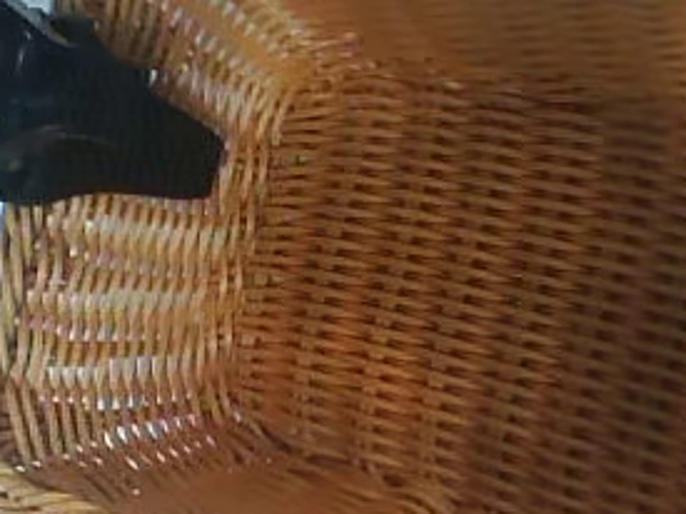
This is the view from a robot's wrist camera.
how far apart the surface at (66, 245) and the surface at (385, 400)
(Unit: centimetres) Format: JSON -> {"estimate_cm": 10.1}
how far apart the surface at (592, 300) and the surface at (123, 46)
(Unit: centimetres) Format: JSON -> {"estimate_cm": 15.0}
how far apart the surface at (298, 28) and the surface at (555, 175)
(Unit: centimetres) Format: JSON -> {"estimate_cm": 9.4}
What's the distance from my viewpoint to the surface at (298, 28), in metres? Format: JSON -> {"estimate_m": 0.395}
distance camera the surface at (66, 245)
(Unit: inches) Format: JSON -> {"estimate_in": 14.2}
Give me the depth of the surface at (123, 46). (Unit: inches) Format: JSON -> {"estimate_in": 14.5}
